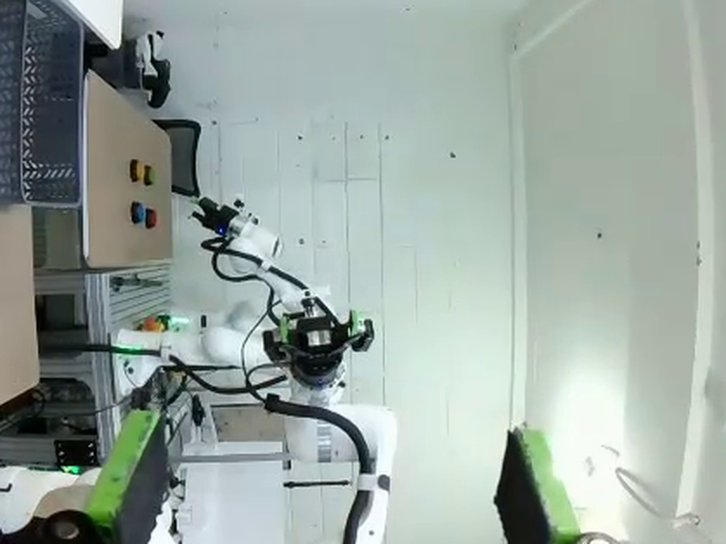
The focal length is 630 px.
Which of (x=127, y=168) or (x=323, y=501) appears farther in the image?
(x=323, y=501)

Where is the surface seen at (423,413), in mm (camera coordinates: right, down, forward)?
(353, 801, 3517)

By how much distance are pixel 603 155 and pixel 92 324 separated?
211.3 centimetres

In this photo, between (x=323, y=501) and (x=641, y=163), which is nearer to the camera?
(x=641, y=163)

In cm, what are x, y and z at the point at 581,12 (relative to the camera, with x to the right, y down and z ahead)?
(102.4, -118.3, 261.8)

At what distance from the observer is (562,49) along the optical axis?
2845 millimetres

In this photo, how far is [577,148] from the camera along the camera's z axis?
108.99 inches

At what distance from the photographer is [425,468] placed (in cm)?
355.1

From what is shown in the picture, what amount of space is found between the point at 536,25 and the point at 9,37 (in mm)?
2960

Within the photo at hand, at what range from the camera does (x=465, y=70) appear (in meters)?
3.357

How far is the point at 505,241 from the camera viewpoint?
3476 mm

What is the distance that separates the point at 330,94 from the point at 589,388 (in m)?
2.004

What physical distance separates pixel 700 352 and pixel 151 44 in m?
2.817

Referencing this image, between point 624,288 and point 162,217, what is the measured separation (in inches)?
75.91

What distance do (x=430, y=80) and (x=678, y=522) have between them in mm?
2510

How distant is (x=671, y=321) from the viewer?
210.0cm

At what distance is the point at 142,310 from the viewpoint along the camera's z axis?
7.689 ft

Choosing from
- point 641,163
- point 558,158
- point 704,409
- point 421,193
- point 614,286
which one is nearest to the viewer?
point 704,409

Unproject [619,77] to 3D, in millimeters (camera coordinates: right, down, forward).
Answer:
(1063, -792, 2358)

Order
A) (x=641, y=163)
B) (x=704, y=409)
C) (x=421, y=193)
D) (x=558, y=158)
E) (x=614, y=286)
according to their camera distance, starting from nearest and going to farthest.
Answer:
(x=704, y=409) < (x=641, y=163) < (x=614, y=286) < (x=558, y=158) < (x=421, y=193)

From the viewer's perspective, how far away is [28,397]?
2.196m

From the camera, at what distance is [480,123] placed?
3397 millimetres

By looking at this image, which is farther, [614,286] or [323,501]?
[323,501]
